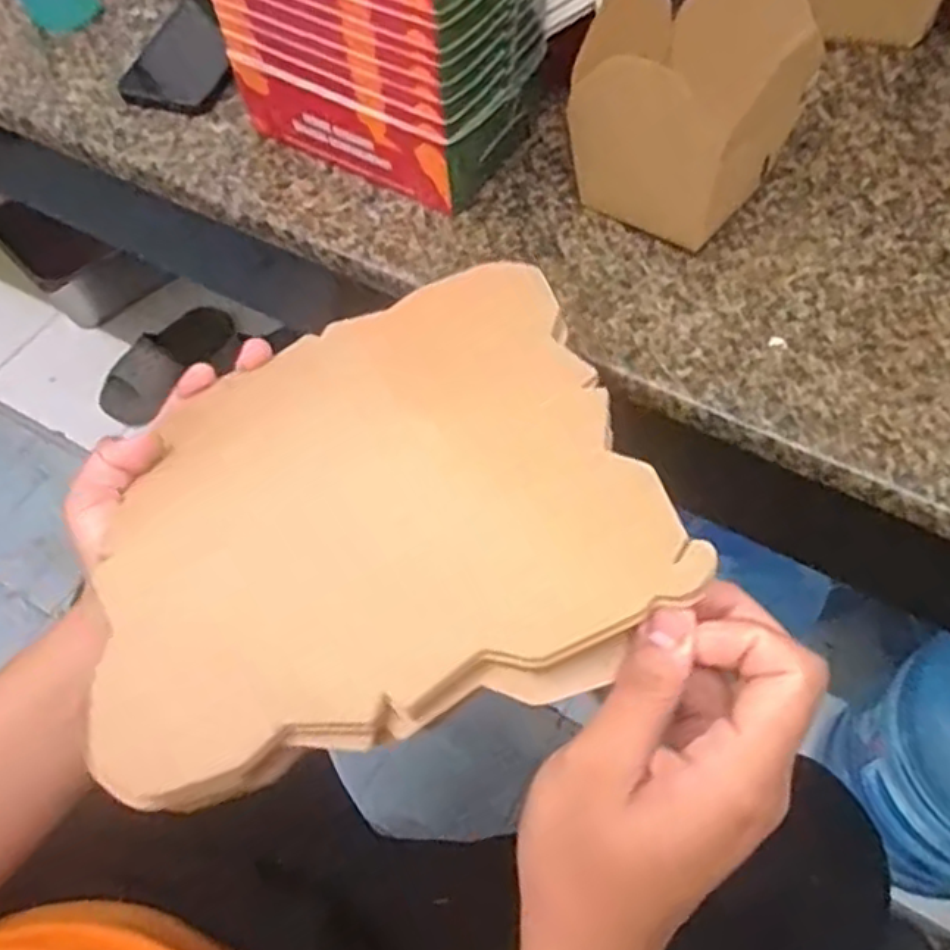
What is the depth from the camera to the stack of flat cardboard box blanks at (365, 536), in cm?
37.9
